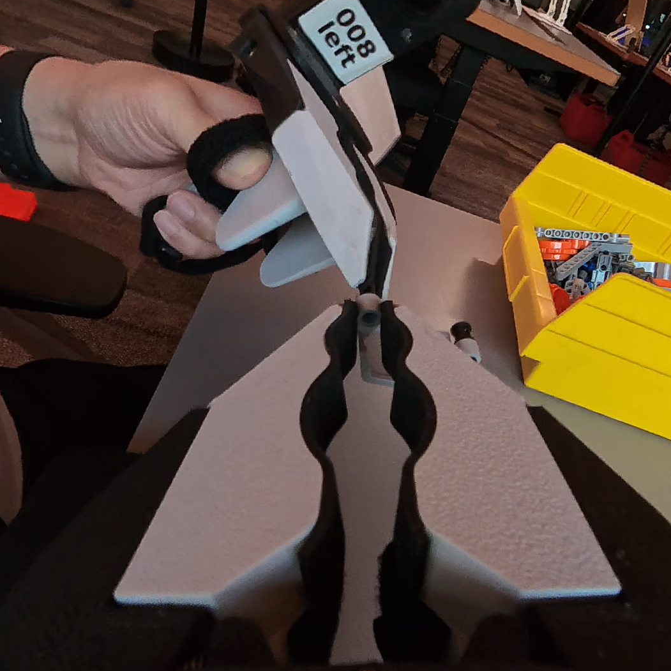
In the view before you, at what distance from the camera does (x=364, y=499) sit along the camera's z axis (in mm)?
234

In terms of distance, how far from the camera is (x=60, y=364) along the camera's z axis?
420 mm

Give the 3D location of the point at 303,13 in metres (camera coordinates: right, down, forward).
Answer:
(-0.013, -0.148, 0.245)

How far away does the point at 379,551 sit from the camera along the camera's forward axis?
0.711ft

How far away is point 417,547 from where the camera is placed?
70 millimetres

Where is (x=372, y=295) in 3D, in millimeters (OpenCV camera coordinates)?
(11, -11, 144)

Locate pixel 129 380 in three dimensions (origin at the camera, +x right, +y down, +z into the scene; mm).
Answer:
(-160, 37, 423)

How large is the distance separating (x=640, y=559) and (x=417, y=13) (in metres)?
0.245

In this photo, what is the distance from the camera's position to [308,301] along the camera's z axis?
330mm

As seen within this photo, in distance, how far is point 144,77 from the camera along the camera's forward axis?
22.6 centimetres

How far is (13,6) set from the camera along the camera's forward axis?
242.5 centimetres

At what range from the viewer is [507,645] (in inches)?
2.19

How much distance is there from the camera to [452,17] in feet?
0.765
